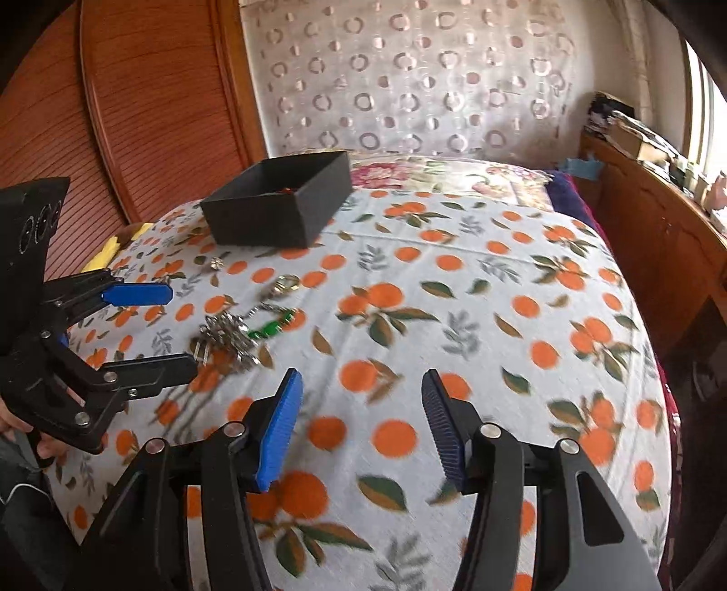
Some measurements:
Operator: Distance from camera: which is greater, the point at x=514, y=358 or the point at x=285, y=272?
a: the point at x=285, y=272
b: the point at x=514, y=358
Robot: a
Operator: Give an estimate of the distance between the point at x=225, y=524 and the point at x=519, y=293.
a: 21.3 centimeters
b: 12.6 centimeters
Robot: a
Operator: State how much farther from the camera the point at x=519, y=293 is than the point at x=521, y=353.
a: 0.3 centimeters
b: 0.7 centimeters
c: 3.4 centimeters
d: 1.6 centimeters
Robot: c
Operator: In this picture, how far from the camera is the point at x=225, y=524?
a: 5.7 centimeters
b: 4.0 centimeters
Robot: b
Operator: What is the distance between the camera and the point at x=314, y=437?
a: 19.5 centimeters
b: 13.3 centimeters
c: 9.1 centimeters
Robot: b
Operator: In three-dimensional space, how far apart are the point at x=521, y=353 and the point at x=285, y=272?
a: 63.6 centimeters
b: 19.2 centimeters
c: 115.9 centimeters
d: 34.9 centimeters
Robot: b
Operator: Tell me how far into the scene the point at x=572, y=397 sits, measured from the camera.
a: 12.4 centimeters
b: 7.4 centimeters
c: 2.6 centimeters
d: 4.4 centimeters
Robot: a
